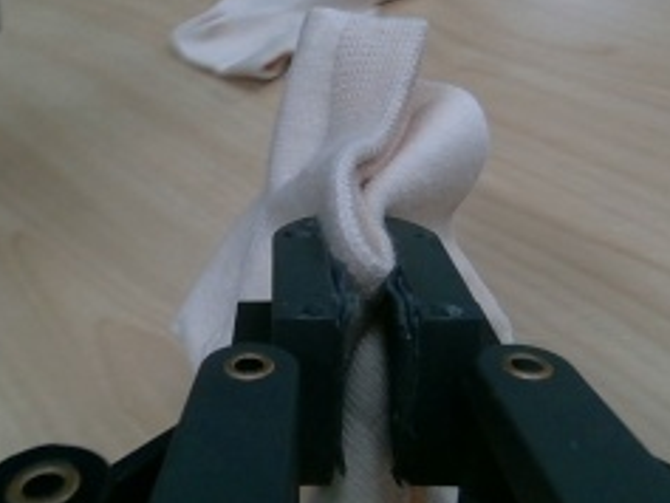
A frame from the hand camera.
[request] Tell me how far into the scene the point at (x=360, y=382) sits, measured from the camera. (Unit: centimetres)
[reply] 8.6 centimetres
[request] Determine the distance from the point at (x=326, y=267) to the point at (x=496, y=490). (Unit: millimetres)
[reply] 36 millimetres
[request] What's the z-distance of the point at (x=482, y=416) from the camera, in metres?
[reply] 0.069 metres
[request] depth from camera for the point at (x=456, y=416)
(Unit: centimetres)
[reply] 7.7 centimetres
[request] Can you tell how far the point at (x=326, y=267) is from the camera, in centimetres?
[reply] 8.8 centimetres
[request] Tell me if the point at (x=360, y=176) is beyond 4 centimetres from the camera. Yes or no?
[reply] Yes
